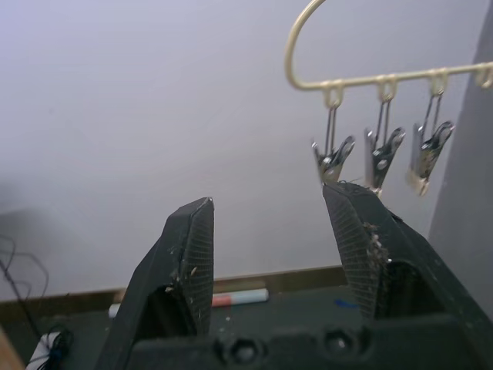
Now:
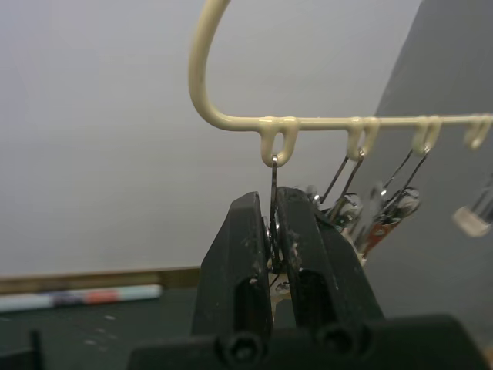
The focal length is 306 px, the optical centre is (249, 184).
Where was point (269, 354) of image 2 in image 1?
on the gripper
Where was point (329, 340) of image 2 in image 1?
on the gripper
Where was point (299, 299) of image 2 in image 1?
on the gripper
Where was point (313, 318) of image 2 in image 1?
on the gripper
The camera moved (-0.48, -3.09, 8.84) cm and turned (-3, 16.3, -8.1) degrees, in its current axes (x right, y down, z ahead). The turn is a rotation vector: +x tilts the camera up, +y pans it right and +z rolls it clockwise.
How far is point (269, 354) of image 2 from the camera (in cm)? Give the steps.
In image 1: it moves with the camera, so can't triangulate
Depth by eye ≈ 4.8 cm
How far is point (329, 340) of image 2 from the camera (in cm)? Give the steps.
In image 1: it moves with the camera, so can't triangulate
Depth by eye ≈ 5.0 cm
